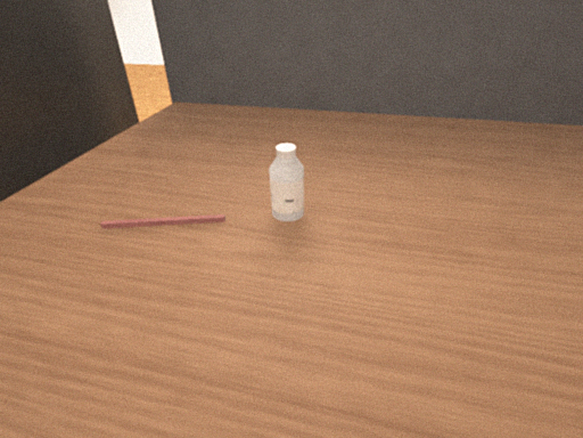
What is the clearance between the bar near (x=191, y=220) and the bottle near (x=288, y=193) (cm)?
7.9
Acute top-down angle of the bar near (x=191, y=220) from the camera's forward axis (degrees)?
87
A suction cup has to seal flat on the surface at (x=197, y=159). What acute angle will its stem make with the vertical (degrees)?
0
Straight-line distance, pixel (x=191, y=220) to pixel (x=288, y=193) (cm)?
16.8
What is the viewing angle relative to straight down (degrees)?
56
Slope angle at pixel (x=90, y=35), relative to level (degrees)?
90
